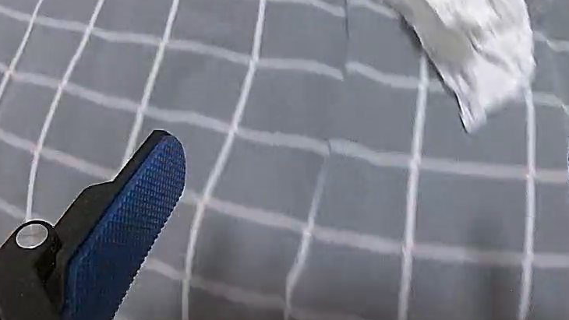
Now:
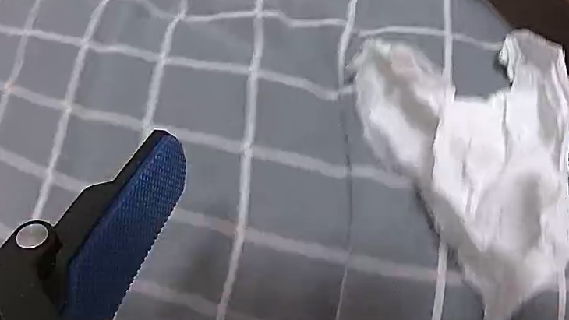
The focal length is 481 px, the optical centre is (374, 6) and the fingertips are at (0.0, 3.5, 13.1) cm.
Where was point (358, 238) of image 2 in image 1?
[352, 56]
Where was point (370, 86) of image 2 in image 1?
out of view
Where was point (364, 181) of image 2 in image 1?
[358, 10]
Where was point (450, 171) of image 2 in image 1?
out of view
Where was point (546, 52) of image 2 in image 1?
out of view
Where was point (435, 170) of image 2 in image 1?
out of view
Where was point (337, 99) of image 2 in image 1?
out of view
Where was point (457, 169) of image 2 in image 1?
out of view
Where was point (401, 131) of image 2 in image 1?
out of view
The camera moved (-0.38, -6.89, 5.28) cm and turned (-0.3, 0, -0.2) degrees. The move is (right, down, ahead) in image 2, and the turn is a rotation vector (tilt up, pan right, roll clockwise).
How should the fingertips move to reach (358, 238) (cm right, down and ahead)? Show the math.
In image 1: (352, 56)
Lens distortion: too large to triangulate
Depth by eye ~ 16.7 cm
Right of the camera ~ -0.6 cm
Down from the camera ~ 8.8 cm
Offset = (right, down, depth) - fingertips = (-0.6, 8.8, 16.7) - (0.0, 3.5, 13.1) = (-0.6, 5.3, 3.6) cm
If I closed now, would that point be between the fingertips? no
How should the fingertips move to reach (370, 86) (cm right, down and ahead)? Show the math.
In image 1: out of view, so can't triangulate
Depth by eye ~ 19.5 cm
Right of the camera = (x - centre x) * depth / focal length = (370 - 374) * 19.5 / 481 = -0.2 cm
Down from the camera = (y - centre y) * depth / focal length = (86 - 6) * 19.5 / 481 = 3.2 cm
Offset = (right, down, depth) - fingertips = (-0.2, 3.2, 19.5) - (0.0, 3.5, 13.1) = (-0.2, -0.3, 6.4) cm
If I closed now, would that point be between the fingertips? no
